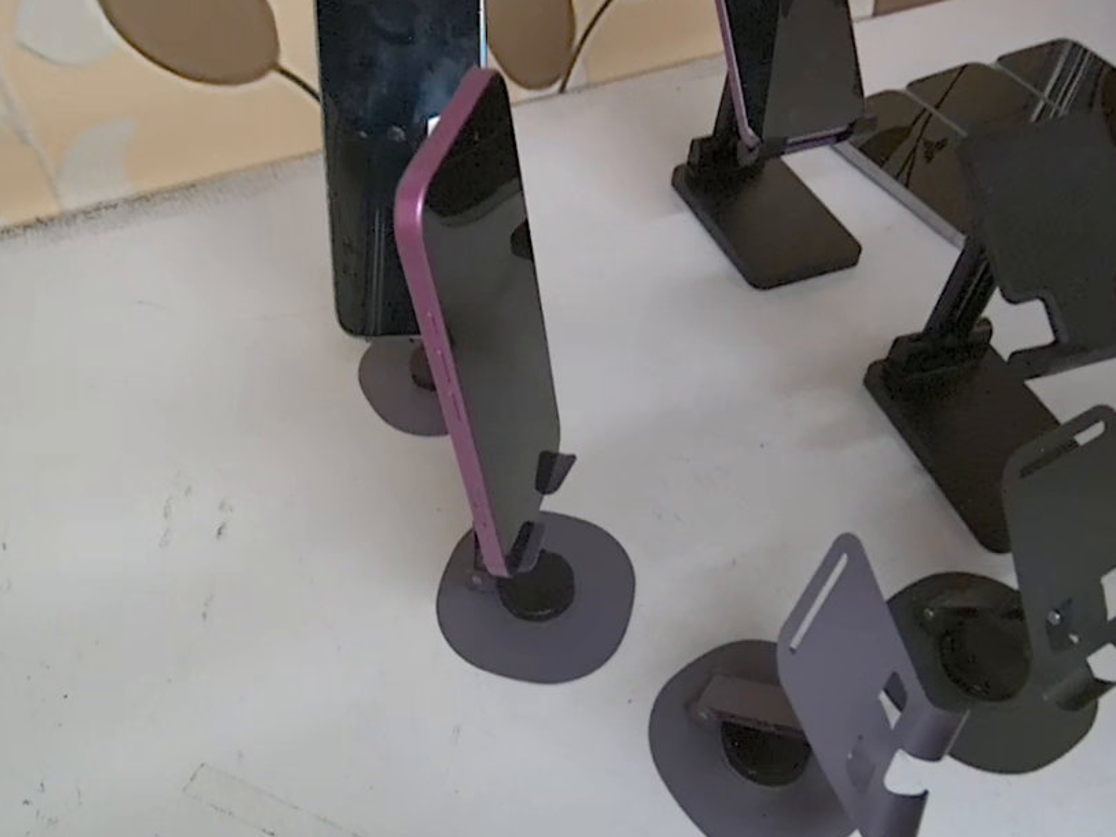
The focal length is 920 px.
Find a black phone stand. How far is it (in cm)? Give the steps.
Location: (531, 625)
Endpoints: (441, 578), (630, 615)
Apparent size = √((630 - 441)² + (615 - 578)²) = 193 px
Real size ≈ 8.2 cm
Depth = focal length × real size / apparent size = 920 × 8.2 / 193 = 39.1 cm
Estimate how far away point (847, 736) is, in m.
0.290
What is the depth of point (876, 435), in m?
0.447
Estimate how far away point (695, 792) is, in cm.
34.0
